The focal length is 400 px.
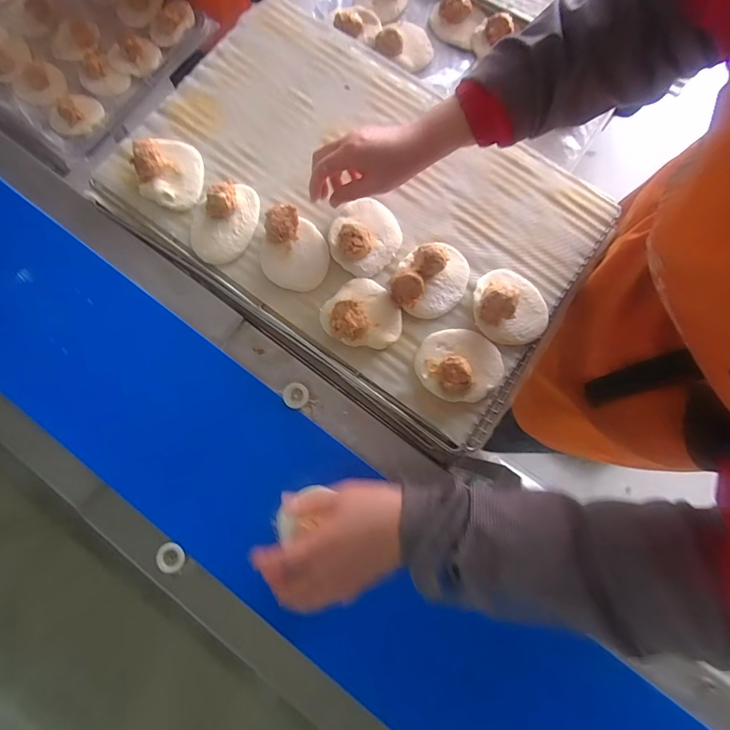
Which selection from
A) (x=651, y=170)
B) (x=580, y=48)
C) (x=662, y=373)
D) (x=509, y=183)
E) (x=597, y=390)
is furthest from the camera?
(x=651, y=170)

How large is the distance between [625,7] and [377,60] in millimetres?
356

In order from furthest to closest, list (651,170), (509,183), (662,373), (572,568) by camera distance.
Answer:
1. (651,170)
2. (509,183)
3. (662,373)
4. (572,568)

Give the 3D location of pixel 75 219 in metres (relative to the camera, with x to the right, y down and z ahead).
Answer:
(-0.385, -0.193, 0.505)

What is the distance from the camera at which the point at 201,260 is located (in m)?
0.51

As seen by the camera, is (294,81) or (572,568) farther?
(294,81)

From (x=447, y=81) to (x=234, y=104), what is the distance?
1.099ft

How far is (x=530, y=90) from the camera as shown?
37.6 cm

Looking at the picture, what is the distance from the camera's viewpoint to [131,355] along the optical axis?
1.635ft

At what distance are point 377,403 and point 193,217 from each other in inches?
13.31

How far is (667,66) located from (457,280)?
0.26 metres

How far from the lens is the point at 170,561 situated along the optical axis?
0.45 meters

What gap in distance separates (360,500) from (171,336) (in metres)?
0.33

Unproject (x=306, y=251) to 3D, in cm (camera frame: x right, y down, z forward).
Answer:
(-7.6, -14.4, 50.2)

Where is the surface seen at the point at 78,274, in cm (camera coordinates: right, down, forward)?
(-37.2, -11.7, 49.7)

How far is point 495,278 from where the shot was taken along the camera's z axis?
0.51m

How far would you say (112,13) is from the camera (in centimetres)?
74.8

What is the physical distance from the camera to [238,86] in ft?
1.82

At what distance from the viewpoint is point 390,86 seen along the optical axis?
1.841 feet

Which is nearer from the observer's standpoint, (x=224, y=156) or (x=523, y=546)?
(x=523, y=546)

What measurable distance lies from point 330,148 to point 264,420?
1.145ft

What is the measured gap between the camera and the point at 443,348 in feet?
1.63

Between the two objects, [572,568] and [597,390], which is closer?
[572,568]
